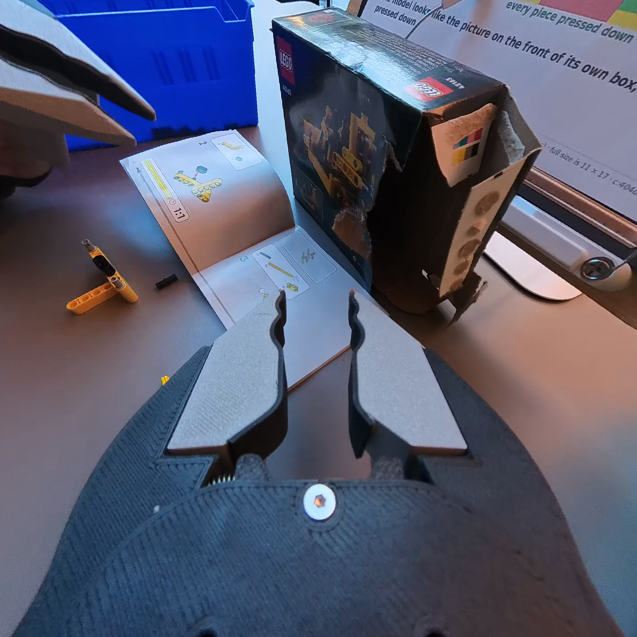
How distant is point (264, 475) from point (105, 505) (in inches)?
1.22

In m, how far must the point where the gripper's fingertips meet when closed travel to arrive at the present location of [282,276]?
0.068

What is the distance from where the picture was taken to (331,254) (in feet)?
0.758

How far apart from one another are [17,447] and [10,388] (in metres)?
0.040

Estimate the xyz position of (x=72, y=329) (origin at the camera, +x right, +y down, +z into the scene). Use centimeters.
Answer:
(-17.3, 0.8, 18.8)

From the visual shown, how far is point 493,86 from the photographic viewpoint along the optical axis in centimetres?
10.9

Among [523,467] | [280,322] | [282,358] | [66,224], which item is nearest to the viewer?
[523,467]

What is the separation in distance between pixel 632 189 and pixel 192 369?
213 mm

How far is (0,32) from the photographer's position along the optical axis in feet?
0.473

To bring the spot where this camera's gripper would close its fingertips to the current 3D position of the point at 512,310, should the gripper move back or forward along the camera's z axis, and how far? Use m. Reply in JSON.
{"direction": "forward", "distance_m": 0.052}

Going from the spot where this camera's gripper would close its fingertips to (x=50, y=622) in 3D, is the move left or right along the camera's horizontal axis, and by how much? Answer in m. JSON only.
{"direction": "left", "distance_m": 0.039}

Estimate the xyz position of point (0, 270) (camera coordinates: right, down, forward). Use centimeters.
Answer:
(-25.4, -3.8, 21.3)

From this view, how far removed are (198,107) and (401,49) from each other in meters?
0.268

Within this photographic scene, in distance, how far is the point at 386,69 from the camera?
0.120m

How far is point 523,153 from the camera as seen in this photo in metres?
0.102

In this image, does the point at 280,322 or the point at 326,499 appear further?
the point at 280,322

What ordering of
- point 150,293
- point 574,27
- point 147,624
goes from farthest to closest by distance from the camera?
point 150,293, point 574,27, point 147,624

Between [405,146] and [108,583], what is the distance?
153mm

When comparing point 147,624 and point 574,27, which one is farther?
point 574,27

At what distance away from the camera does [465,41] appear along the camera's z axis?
0.167 m

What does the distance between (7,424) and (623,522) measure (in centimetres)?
34.2

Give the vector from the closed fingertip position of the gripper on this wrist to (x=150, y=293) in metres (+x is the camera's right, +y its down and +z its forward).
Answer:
(-0.128, -0.005, 0.052)

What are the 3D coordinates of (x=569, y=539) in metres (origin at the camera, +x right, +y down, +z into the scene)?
(0.046, 0.040, 0.049)

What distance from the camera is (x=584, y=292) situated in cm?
15.0

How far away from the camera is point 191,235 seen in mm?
202

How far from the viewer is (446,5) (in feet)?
0.522

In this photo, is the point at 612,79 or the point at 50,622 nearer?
the point at 50,622
